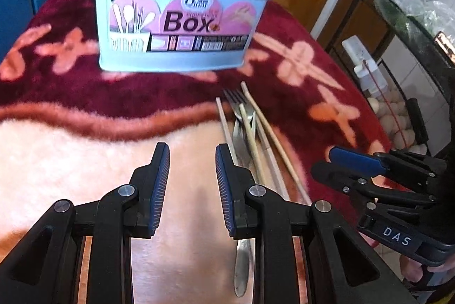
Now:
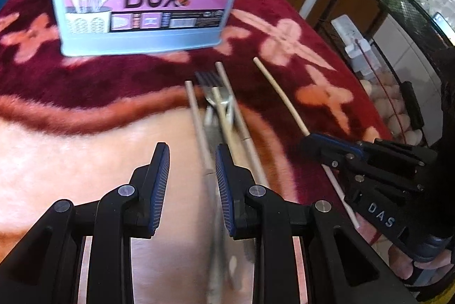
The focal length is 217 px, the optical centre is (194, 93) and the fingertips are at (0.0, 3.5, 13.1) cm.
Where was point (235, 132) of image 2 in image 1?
[258, 142]
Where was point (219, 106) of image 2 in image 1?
[245, 120]
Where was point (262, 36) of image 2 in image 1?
[279, 58]
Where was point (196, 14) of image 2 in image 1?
[224, 39]
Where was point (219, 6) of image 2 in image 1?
[244, 32]
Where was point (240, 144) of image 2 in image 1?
[262, 153]
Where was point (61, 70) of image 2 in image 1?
[102, 83]
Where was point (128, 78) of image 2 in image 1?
[164, 93]
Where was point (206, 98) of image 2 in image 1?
[234, 113]
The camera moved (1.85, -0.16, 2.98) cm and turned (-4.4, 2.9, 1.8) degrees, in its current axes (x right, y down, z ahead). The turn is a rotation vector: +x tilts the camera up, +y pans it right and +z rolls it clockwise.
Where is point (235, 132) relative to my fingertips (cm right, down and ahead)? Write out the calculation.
Same point in image 1: (258, 142)
Lens distortion: too large to triangulate
Depth ~ 17.7 cm
Right of the camera = (x - centre x) * depth / focal length = (235 - 194) * 17.7 / 217 = 3.3 cm
Down from the camera = (y - centre y) * depth / focal length = (132 - 93) * 17.7 / 217 = 3.2 cm
Offset = (right, down, depth) - fingertips = (3.3, 3.2, 17.7) - (0.0, 3.5, 13.1) = (3.3, -0.3, 4.6) cm
If I closed now, would that point be between the fingertips? no
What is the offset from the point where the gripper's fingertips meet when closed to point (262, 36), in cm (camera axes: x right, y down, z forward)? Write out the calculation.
Same point in image 1: (279, 58)
Lens distortion: small
Corrected for the turn = (279, 58) rotated by (4.4, -2.9, -1.8) degrees = (266, 39)
Parallax in x = 266 - 262 = 4 px, too small to triangulate
Depth ~ 29.6 cm
Right of the camera ~ 9.8 cm
Down from the camera ~ -8.2 cm
Offset = (right, down, depth) - fingertips = (9.8, -8.2, 29.6) - (0.0, 3.5, 13.1) = (9.8, -11.7, 16.5) cm
If I closed now, would that point be between the fingertips? no
